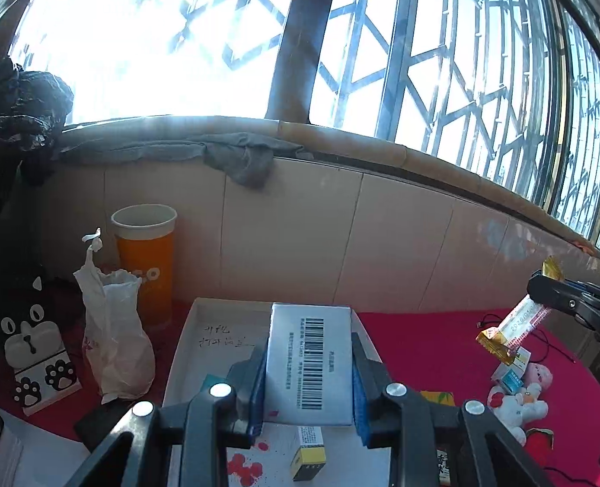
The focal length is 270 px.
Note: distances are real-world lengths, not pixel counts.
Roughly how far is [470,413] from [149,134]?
438 mm

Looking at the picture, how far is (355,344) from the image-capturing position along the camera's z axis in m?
0.103

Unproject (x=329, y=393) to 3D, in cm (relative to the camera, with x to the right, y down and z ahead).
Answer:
(1.0, 5.4, 8.5)

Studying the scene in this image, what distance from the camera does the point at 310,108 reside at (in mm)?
450

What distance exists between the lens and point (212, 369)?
29.9 centimetres

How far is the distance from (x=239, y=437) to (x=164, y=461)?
26 millimetres

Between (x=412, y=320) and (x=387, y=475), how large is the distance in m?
0.335

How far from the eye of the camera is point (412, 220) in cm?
43.2

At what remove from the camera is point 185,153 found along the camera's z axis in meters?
0.328

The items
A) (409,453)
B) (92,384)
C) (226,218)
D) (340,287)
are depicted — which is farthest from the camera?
(340,287)

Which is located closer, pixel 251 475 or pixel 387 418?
pixel 387 418

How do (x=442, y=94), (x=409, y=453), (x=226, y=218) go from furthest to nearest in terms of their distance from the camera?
(x=442, y=94) → (x=226, y=218) → (x=409, y=453)

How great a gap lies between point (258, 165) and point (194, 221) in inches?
4.92

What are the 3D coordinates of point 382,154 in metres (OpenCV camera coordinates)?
(0.136, -0.151, 0.414)

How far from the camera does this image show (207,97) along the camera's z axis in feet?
1.521

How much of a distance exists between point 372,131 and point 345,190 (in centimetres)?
24.5

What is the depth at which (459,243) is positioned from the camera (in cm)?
46.9

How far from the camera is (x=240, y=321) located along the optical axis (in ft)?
1.276

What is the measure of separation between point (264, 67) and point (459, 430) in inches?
23.46

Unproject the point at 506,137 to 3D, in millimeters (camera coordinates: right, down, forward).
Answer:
(682, -382, 644)

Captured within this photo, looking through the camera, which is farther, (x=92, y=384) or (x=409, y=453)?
(x=92, y=384)

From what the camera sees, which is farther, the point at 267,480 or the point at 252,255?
the point at 252,255

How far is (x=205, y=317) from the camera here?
0.376 metres
